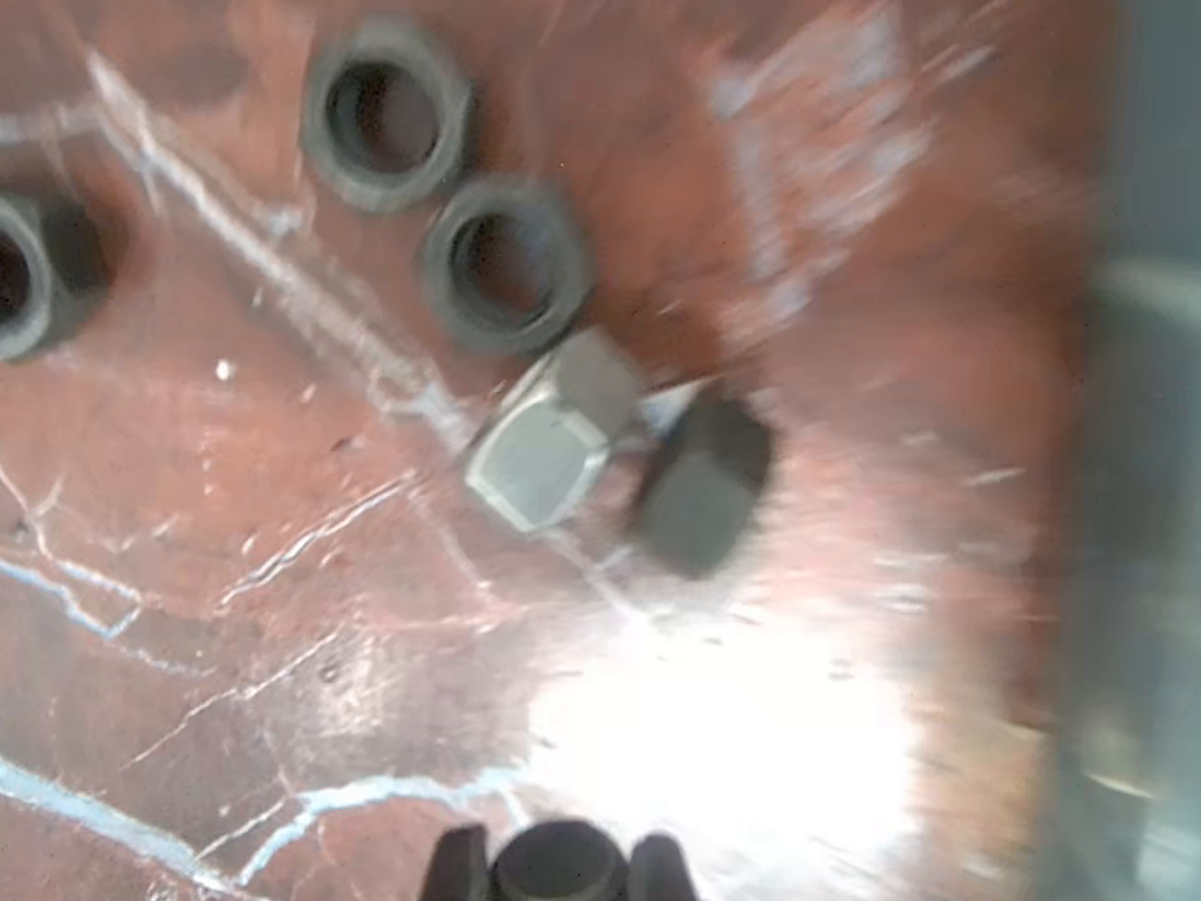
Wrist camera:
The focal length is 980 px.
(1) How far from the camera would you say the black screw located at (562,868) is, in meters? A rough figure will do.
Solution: About 0.10 m.
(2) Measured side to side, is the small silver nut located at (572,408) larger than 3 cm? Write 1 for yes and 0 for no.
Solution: 0
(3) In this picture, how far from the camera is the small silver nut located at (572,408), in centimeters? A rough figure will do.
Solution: About 12 cm.
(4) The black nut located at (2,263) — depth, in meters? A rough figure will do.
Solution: About 0.14 m.
